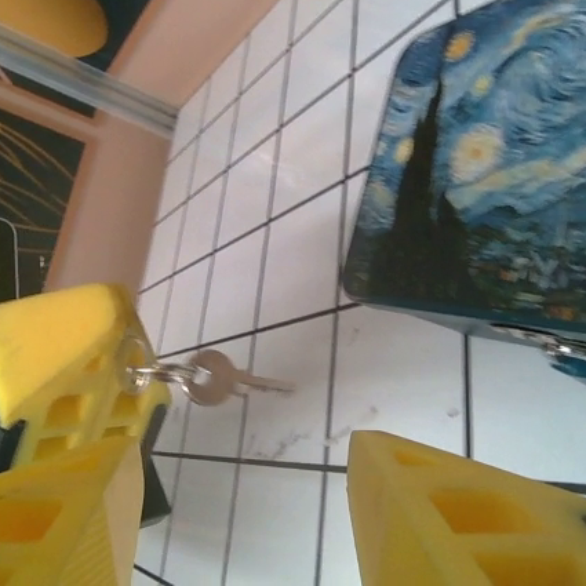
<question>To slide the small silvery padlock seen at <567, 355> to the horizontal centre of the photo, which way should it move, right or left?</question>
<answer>left</answer>
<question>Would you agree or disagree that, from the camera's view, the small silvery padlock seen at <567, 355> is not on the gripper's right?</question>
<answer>disagree</answer>
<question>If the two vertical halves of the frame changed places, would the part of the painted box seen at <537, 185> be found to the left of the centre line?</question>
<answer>yes</answer>
